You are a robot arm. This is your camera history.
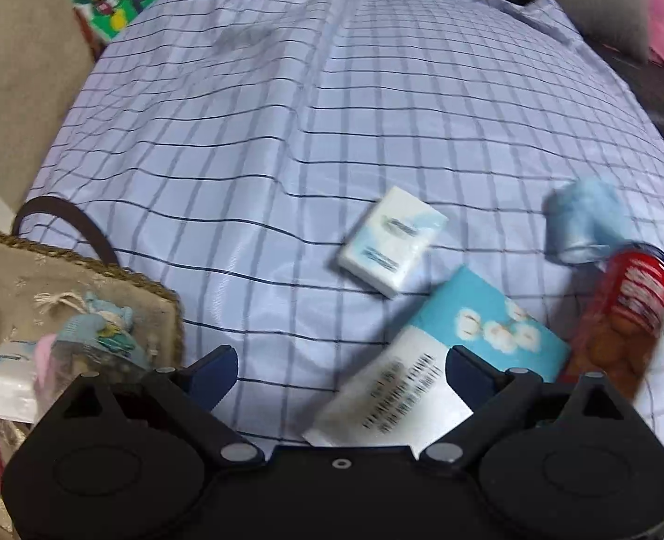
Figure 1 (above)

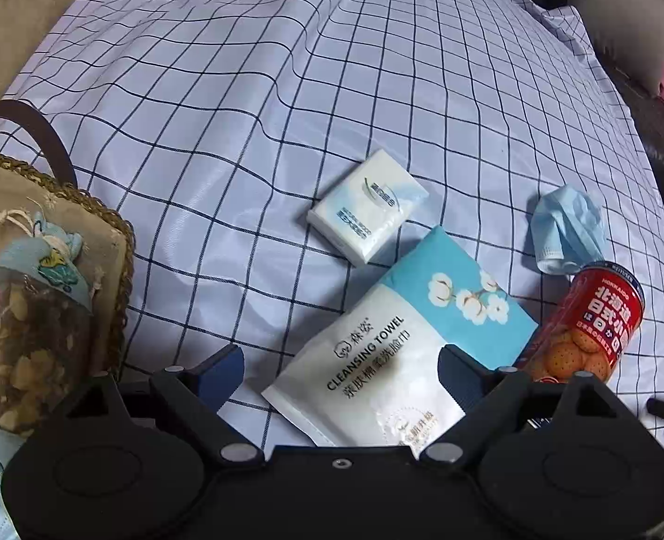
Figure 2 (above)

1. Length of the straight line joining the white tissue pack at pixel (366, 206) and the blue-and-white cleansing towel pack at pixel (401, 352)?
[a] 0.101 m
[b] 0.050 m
[a] 0.101 m
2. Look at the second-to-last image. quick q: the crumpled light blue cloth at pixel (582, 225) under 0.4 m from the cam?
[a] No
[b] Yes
[b] Yes
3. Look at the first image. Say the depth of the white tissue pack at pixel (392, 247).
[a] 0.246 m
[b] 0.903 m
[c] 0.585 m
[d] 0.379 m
[a] 0.246 m
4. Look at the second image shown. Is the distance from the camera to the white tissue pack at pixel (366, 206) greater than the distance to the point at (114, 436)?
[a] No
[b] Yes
[b] Yes
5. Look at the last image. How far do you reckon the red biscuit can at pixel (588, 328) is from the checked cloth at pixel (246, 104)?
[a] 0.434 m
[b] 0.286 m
[b] 0.286 m
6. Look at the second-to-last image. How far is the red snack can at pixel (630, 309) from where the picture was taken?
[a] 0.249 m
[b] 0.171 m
[b] 0.171 m
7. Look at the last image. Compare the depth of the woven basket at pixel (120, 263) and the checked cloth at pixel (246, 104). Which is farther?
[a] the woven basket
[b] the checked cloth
[b] the checked cloth
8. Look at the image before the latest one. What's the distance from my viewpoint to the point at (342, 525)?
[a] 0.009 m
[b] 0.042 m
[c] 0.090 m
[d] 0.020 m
[b] 0.042 m
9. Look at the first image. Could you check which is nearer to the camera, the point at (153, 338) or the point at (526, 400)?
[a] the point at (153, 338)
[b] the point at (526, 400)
[b] the point at (526, 400)
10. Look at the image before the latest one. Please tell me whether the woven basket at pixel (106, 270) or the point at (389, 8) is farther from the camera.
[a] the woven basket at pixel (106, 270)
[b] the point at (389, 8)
[b] the point at (389, 8)
